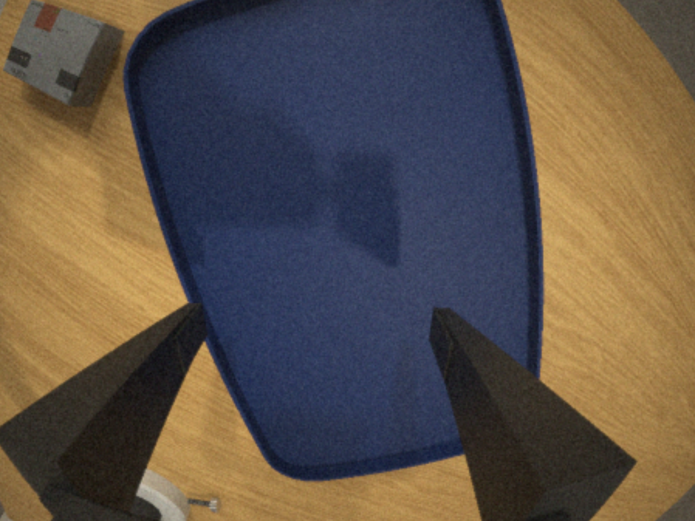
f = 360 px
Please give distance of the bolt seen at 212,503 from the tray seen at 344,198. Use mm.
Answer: 276
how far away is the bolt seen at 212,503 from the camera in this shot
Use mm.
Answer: 244
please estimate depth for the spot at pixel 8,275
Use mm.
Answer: 185
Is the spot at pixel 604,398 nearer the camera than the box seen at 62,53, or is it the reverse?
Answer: box seen at 62,53
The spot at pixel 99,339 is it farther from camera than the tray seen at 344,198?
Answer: Yes
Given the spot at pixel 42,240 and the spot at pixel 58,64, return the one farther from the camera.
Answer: spot at pixel 42,240
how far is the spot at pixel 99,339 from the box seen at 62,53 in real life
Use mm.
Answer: 183
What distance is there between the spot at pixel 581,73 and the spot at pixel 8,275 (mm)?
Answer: 408
